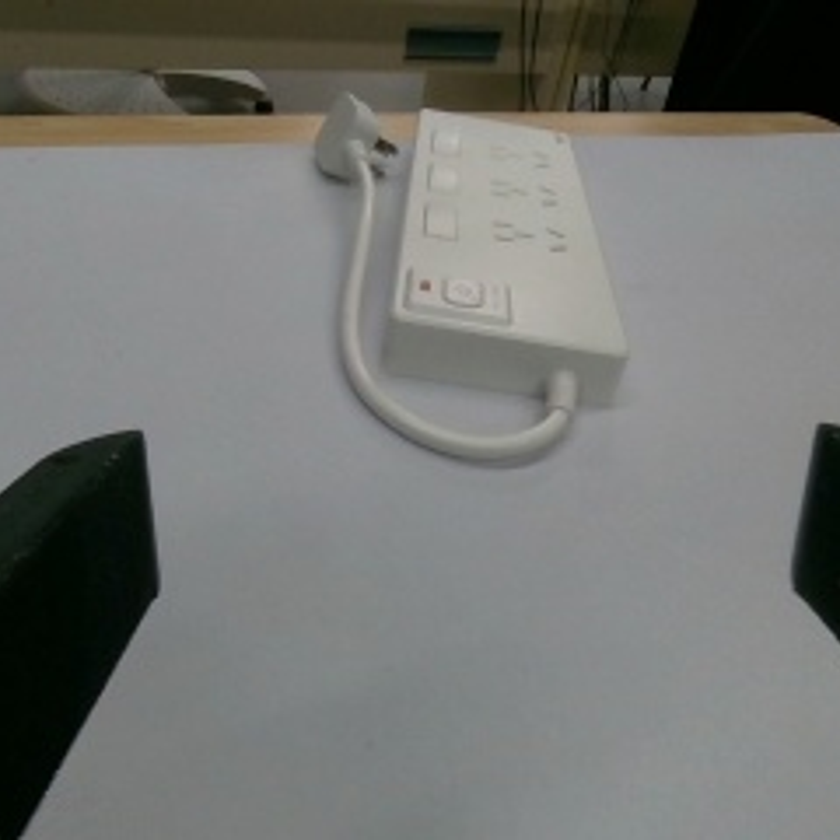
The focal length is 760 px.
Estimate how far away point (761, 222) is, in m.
0.434
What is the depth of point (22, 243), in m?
0.308
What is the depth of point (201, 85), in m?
1.944
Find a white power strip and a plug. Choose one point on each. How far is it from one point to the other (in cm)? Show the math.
White power strip: at (502, 306), depth ≈ 27.3 cm
Plug: at (348, 138), depth ≈ 37.7 cm
Difference across the image ≈ 11.7 cm
Depth difference = 37.7 - 27.3 = 10.4 cm
Total distance = sqrt(difference across the image^2 + depth difference^2) = sqrt(11.7^2 + 10.4^2) = 15.7 cm
